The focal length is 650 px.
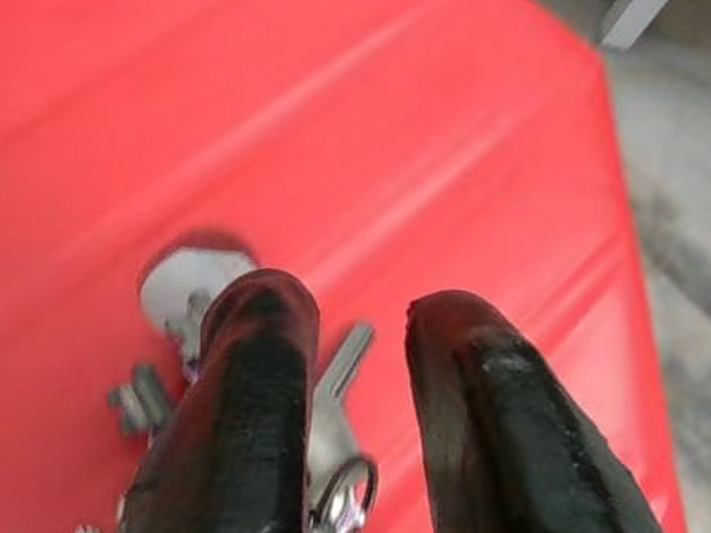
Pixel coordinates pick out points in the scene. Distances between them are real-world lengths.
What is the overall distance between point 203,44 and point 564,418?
0.546ft

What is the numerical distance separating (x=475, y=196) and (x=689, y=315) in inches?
24.33

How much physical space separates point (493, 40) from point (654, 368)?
11.3 cm

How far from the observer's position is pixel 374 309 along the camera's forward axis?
16.8cm

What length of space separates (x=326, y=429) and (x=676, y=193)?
75.2 centimetres

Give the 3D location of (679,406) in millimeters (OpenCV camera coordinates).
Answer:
(324, 141, 666)

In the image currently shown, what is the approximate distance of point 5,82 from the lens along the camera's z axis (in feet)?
0.58

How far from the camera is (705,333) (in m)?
0.71

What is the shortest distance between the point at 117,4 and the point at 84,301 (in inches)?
3.83

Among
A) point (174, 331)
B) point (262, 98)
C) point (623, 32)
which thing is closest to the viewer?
point (174, 331)

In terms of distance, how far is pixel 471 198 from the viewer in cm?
18.8

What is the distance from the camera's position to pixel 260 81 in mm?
191

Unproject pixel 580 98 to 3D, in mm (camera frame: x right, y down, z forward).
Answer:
(71, -54, 212)

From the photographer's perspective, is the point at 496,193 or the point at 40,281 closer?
the point at 40,281

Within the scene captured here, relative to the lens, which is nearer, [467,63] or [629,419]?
[629,419]

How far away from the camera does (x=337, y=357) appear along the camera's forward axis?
0.16m

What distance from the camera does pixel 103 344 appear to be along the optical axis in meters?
0.15

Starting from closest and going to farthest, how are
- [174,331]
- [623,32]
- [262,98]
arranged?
[174,331] → [262,98] → [623,32]

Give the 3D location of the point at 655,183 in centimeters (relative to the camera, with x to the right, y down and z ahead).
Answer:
(35.1, -9.7, 78.3)

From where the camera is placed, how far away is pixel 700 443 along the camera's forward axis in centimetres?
65.5

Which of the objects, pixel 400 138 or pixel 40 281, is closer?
pixel 40 281

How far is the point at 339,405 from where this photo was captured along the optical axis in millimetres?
152

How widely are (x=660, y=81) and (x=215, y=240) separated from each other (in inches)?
32.91
